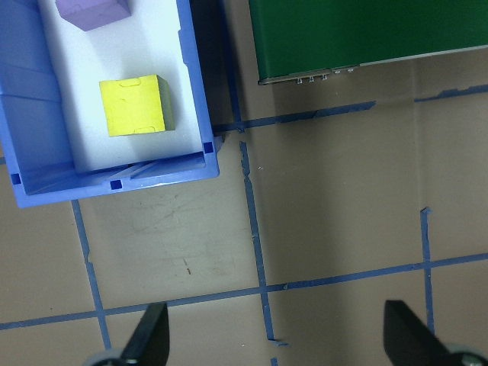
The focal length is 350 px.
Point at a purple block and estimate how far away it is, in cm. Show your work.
Location: (88, 14)
Edge pixels: (60, 15), (130, 15)
Apparent size = 130 − 60 = 70 px
True size ≈ 7.6 cm
Depth = focal length × true size ÷ apparent size = 350 × 7.6 ÷ 70 = 38.0 cm
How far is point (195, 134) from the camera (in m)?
0.454
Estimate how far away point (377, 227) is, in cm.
50.5
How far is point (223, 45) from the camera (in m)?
0.458
